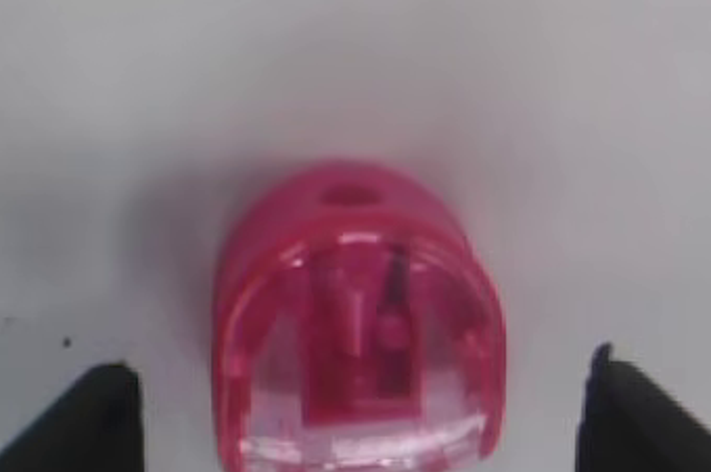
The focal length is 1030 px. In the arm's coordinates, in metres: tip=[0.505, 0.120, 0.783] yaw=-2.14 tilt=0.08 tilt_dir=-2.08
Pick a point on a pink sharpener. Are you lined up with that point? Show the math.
Pink sharpener: at (356, 326)
Going straight down, the gripper lands at: (362, 415)
Offset right in the image ≈ -0.001 m
Offset up in the image ≈ 0.012 m
Image right, in the arm's axes = (cos(yaw), sin(yaw)) = (cos(-2.14), sin(-2.14)) = (-0.539, -0.842)
Image up, in the arm's axes = (-sin(yaw), cos(yaw)) = (0.842, -0.539)
Move = offset right × image right + offset up × image up = -0.001 × (-0.539, -0.842) + 0.012 × (0.842, -0.539) = (0.011, -0.006) m
Target = tip + move = (0.505, 0.120) + (0.011, -0.006) = (0.516, 0.114) m
Distance to move = √(0.011² + (-0.006)²) = 0.013 m
Lined up (within 0.02 m)? 0.013 < 0.02, so yes
